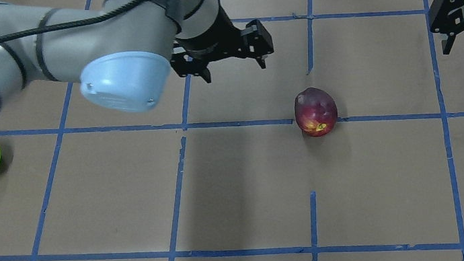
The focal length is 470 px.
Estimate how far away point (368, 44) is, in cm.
94.6
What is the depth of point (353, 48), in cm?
94.3
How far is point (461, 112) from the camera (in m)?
0.87
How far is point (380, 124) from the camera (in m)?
0.87
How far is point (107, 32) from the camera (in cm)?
44.4
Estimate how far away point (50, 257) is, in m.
0.80
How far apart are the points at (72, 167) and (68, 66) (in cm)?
47.7
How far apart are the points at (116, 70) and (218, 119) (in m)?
0.47
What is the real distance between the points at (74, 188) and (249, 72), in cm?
38.7
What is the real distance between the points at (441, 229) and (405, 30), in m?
0.40
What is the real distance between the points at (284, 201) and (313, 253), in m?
0.10
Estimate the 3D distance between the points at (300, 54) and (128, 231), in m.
0.46
